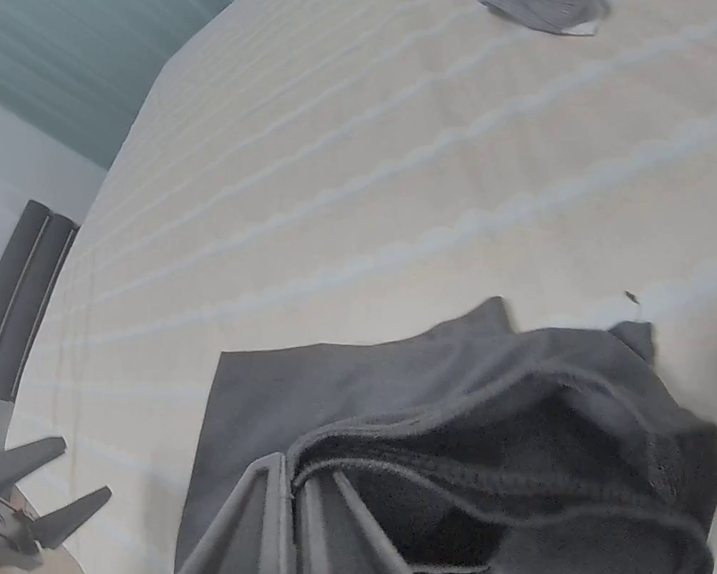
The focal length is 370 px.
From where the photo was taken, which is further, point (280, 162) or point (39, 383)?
point (39, 383)

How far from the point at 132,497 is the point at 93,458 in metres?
0.118

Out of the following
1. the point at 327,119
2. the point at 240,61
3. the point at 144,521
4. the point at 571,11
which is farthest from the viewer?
the point at 240,61

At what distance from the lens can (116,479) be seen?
0.316m

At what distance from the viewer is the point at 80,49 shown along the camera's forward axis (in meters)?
1.268

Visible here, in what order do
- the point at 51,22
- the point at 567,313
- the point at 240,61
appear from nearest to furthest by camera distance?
the point at 567,313
the point at 240,61
the point at 51,22

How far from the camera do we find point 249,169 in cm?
40.4

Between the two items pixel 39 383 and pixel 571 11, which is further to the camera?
pixel 39 383

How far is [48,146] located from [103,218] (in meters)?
1.876

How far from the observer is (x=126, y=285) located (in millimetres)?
479

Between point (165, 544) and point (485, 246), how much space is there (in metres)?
0.335

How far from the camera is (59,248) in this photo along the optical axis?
180.4cm

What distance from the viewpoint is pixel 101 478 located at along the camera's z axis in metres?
0.331

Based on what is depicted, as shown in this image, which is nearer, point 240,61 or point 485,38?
point 485,38

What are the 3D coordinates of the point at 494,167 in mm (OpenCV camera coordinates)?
(90, -75, 233)

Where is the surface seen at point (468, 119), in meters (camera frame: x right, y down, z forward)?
(0.084, -0.120, 0.259)

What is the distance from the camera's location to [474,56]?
0.279 metres

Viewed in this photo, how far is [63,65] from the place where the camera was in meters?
1.329

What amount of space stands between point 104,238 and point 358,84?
23.75 inches

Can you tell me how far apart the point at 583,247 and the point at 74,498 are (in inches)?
22.56

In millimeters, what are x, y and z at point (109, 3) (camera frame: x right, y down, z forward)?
(-1019, -1238, 1107)

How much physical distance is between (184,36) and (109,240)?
1280 mm

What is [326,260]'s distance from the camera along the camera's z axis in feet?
0.925
